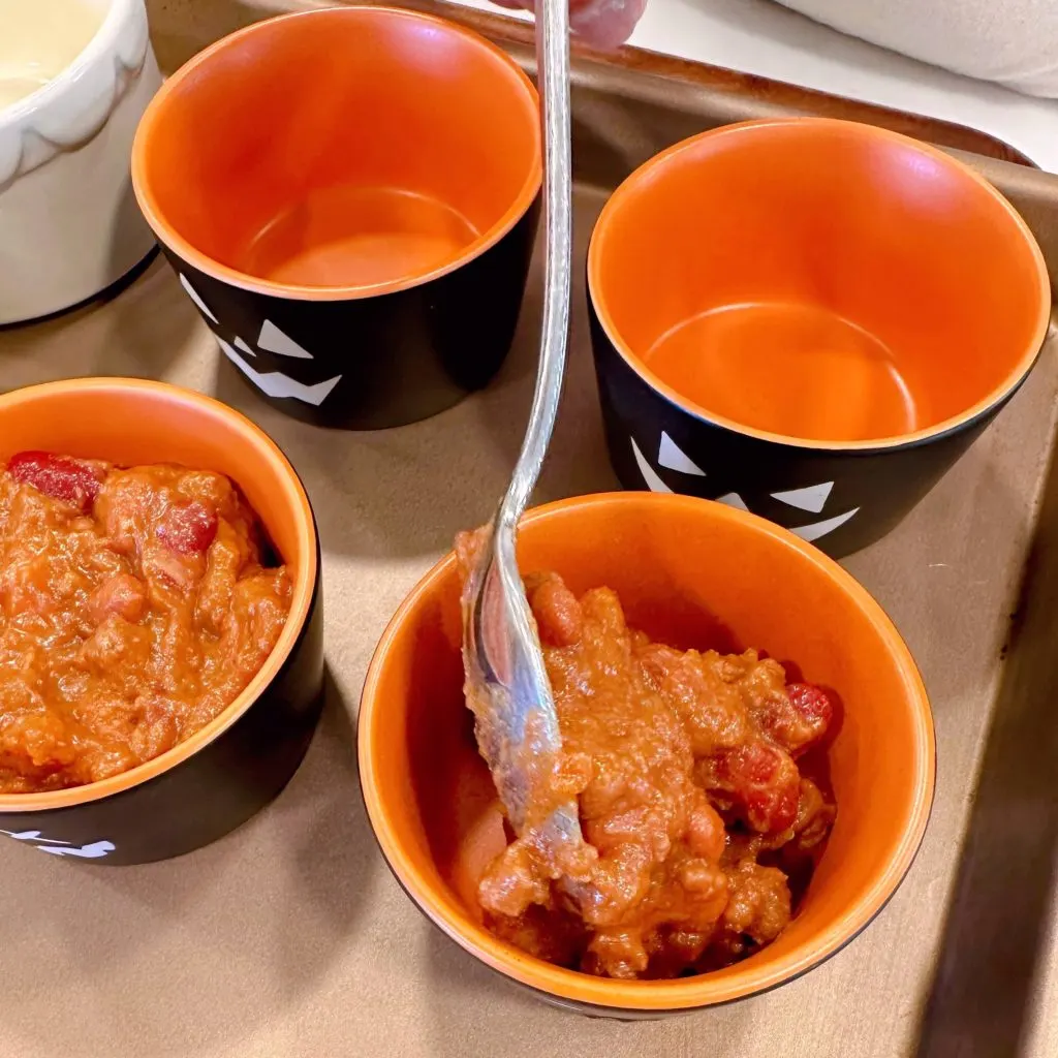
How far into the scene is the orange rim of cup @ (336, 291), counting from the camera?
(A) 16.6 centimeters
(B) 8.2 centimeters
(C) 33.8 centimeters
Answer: (C)
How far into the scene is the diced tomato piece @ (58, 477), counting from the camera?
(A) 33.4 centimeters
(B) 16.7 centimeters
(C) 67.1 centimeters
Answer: (A)
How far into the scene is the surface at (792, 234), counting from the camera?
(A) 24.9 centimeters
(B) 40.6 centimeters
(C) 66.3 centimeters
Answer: (B)
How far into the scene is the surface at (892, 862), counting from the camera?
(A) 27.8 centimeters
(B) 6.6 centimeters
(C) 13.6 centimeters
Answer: (A)
